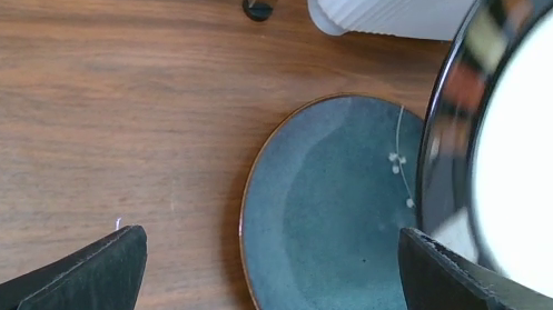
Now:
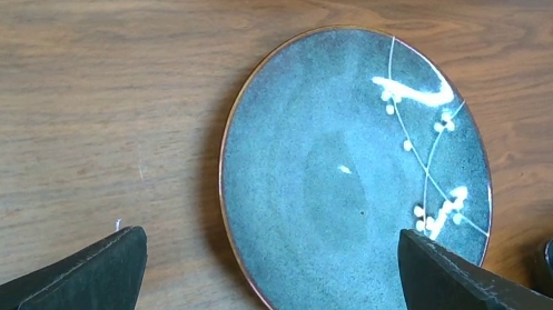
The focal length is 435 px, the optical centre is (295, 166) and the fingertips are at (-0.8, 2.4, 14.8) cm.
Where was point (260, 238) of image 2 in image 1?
[271, 273]
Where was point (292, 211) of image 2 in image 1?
[301, 252]
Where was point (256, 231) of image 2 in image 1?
[268, 267]
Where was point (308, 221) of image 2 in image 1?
[315, 263]
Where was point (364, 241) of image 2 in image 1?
[364, 287]
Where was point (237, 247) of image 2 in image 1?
[250, 278]
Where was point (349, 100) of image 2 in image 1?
[360, 158]
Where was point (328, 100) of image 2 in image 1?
[341, 157]
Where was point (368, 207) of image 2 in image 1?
[370, 256]
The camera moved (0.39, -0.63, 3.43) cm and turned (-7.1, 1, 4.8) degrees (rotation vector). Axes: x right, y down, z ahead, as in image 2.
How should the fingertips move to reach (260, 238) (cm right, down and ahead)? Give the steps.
Same point in image 1: (271, 273)
Lens distortion: small
With the camera's turn undone = (271, 273) rotated by (7.1, -1, -4.8) degrees = (271, 219)
Shift in y = 219 - 238 = -19 px
Pixels from centre = 219 - 166 = 53 px
Depth = (focal length * move down - pixels from centre * move ahead) / shift = (435 * (-0.63) - 53 * 3.43) / (-19) = (-274.05 - 181.79) / (-19) = -455.84 / (-19) = 24.0 cm
Right of the camera = (x - centre x) * depth / focal length = (260 - 295) * 24.0 / 435 = -1.9 cm
Down from the camera = (y - centre y) * depth / focal length = (238 - 166) * 24.0 / 435 = 4.0 cm
From the fingertips = (right, down, depth) - fingertips = (-1.9, 4.0, 24.0) - (-0.8, 2.4, 14.8) = (-1.1, 1.6, 9.2) cm
Would the fingertips close on that exact spot? no
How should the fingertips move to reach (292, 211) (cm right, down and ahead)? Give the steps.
Same point in image 1: (301, 252)
Lens distortion: small
With the camera's turn undone = (301, 252) rotated by (7.1, -1, -4.8) degrees = (298, 197)
Shift in y = 197 - 211 = -14 px
Pixels from centre = 197 - 166 = 31 px
Depth = (focal length * move down - pixels from centre * move ahead) / shift = (435 * (-0.63) - 31 * 3.43) / (-14) = (-274.05 - 106.33) / (-14) = -380.38 / (-14) = 27.2 cm
Right of the camera = (x - centre x) * depth / focal length = (292 - 295) * 27.2 / 435 = -0.2 cm
Down from the camera = (y - centre y) * depth / focal length = (211 - 166) * 27.2 / 435 = 2.8 cm
From the fingertips = (right, down, depth) - fingertips = (-0.2, 2.8, 27.2) - (-0.8, 2.4, 14.8) = (0.6, 0.4, 12.4) cm
Would the fingertips close on that exact spot? no
